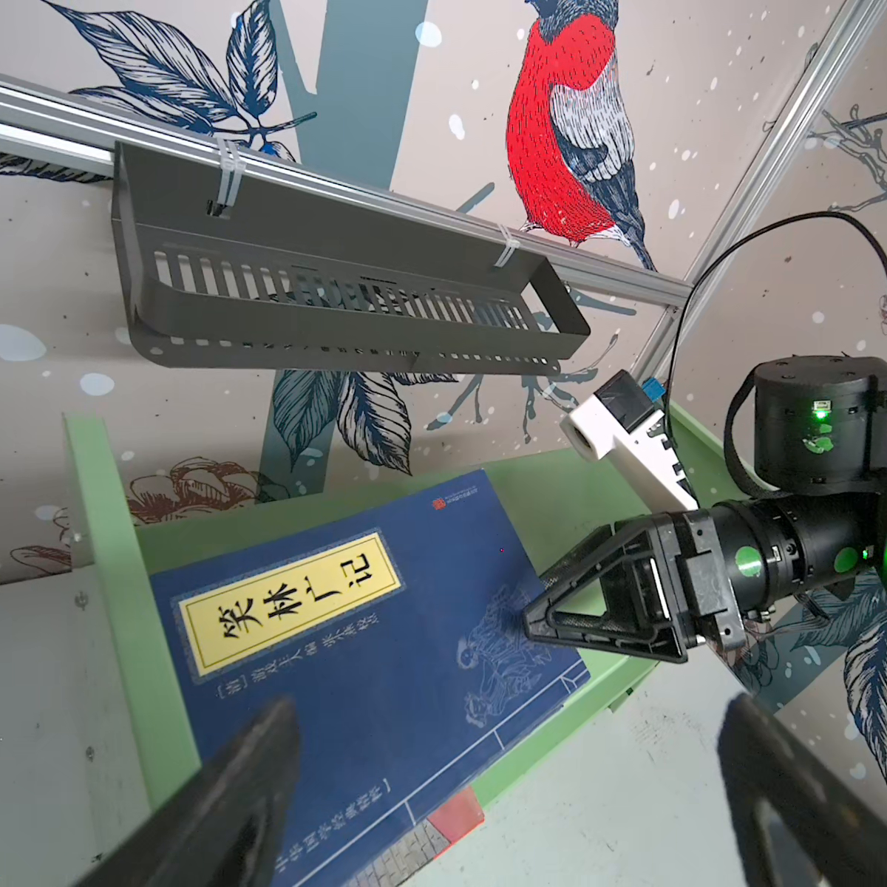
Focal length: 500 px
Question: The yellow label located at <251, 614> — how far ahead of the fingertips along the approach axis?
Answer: 4.1 in

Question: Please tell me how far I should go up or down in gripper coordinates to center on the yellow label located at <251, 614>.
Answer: 3.1 in down

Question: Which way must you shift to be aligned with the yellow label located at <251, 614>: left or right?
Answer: left

